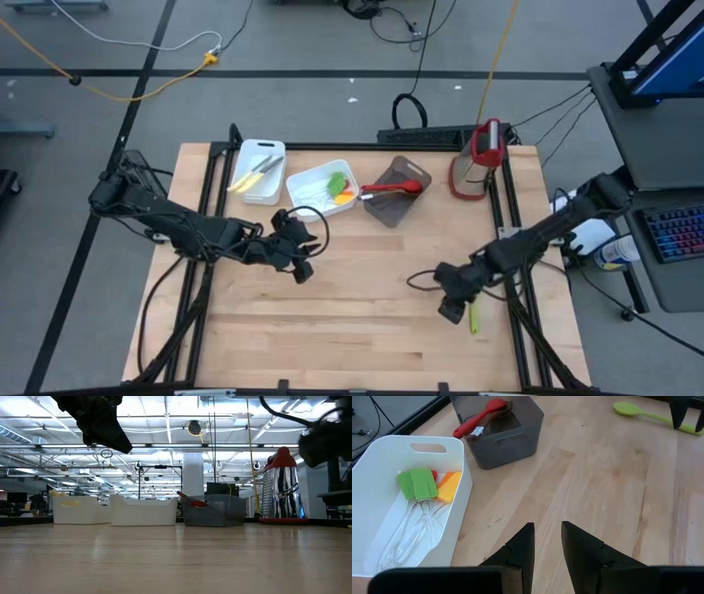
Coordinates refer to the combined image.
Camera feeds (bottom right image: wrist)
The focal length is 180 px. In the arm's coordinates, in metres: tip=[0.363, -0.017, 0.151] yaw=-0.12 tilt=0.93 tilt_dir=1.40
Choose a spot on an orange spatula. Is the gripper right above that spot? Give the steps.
Orange spatula: at (449, 487)
Going straight down, the gripper lands at: (530, 574)
Error right in the image ≈ -0.136 m
Error up in the image ≈ 0.132 m
Image right, in the arm's axes = (cos(yaw), sin(yaw)) = (cos(-0.12), sin(-0.12)) = (0.993, -0.120)
Image up, in the arm's axes = (-sin(yaw), cos(yaw)) = (0.120, 0.993)
Move = error right × image right + error up × image up = -0.136 × (0.993, -0.120) + 0.132 × (0.120, 0.993) = (-0.119, 0.147) m
New position = tip + move = (0.363, -0.017) + (-0.119, 0.147) = (0.244, 0.130) m
Distance to move = √((-0.119)² + 0.147²) = 0.189 m
Lined up (within 0.02 m)? 0.189 ≥ 0.02, so no
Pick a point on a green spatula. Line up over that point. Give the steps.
Green spatula: at (417, 483)
Going straight down, the gripper lands at: (530, 574)
Error right in the image ≈ -0.182 m
Error up in the image ≈ 0.130 m
Image right, in the arm's axes = (cos(yaw), sin(yaw)) = (cos(-0.12), sin(-0.12)) = (0.993, -0.120)
Image up, in the arm's axes = (-sin(yaw), cos(yaw)) = (0.120, 0.993)
Move = error right × image right + error up × image up = -0.182 × (0.993, -0.120) + 0.130 × (0.120, 0.993) = (-0.165, 0.151) m
New position = tip + move = (0.363, -0.017) + (-0.165, 0.151) = (0.198, 0.134) m
Distance to move = √((-0.165)² + 0.151²) = 0.224 m
Lined up before moving (within 0.02 m)? 0.224 ≥ 0.02, so no
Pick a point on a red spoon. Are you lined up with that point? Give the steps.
Red spoon: at (479, 416)
Going straight down, the gripper lands at: (530, 574)
Error right in the image ≈ -0.094 m
Error up in the image ≈ 0.256 m
Image right, in the arm's axes = (cos(yaw), sin(yaw)) = (cos(-0.12), sin(-0.12)) = (0.993, -0.120)
Image up, in the arm's axes = (-sin(yaw), cos(yaw)) = (0.120, 0.993)
Move = error right × image right + error up × image up = -0.094 × (0.993, -0.120) + 0.256 × (0.120, 0.993) = (-0.063, 0.265) m
New position = tip + move = (0.363, -0.017) + (-0.063, 0.265) = (0.300, 0.248) m
Distance to move = √((-0.063)² + 0.265²) = 0.272 m
Lined up (within 0.02 m)? 0.272 ≥ 0.02, so no
